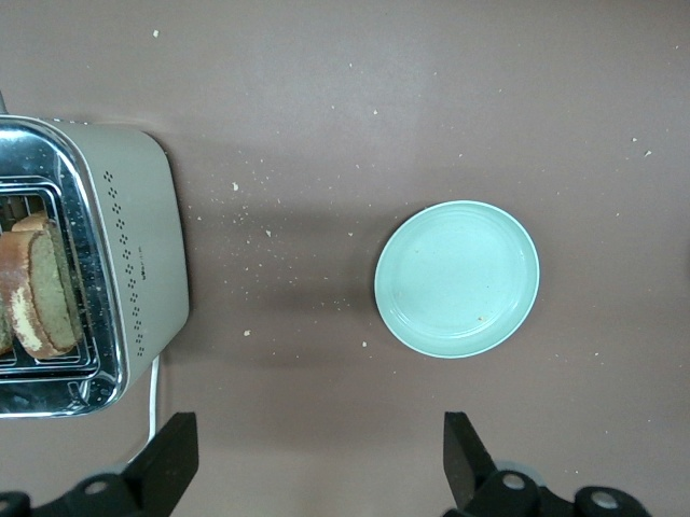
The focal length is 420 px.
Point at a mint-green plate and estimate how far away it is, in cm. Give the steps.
Location: (456, 282)
Opposite edges: (378, 305), (536, 253)
Size in the image = √((536 − 378)² + (305 − 253)²) = 166 px
True size ≈ 19.8 cm
Distance = focal length × true size ÷ size in the image = 420 × 19.8 ÷ 166 = 50.1 cm
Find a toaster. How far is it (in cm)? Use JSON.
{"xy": [99, 178], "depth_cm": 32.5}
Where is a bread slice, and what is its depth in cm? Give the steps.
Location: (32, 288)
Opposite edges: (15, 232), (54, 355)
Size in the image = √((54 − 15)² + (355 − 232)²) = 129 px
True size ≈ 9.3 cm
Distance = focal length × true size ÷ size in the image = 420 × 9.3 ÷ 129 = 30.3 cm
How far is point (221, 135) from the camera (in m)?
0.469
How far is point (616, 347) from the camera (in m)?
0.554
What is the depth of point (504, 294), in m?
0.523
